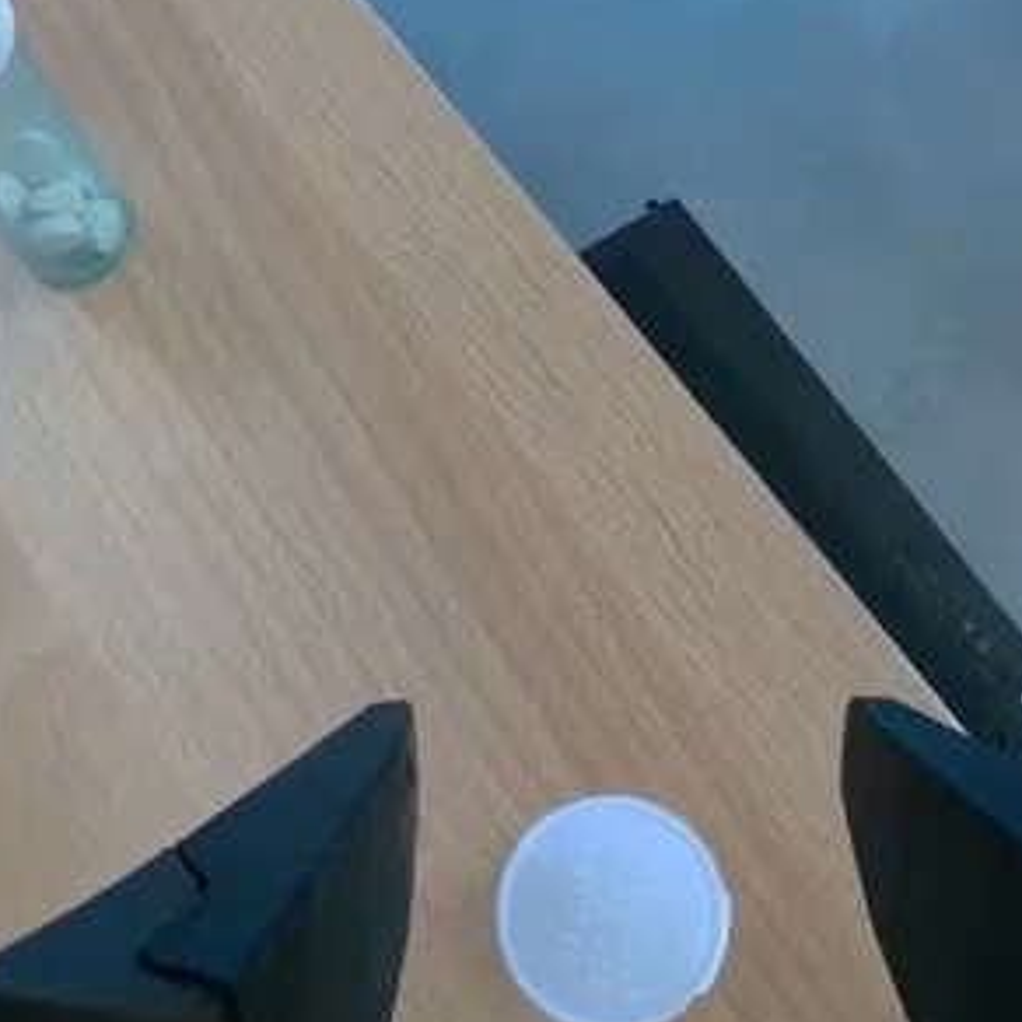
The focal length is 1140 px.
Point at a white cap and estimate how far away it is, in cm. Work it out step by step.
Location: (614, 911)
Edges: (530, 999), (696, 833)
Size in the image = √((696 - 530)² + (999 - 833)²) = 235 px
Physical size ≈ 2.6 cm
Distance = focal length × physical size / size in the image = 1140 × 2.6 / 235 = 12.6 cm
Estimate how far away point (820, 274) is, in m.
1.290
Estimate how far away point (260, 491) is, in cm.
21.0
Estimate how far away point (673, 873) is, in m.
0.130
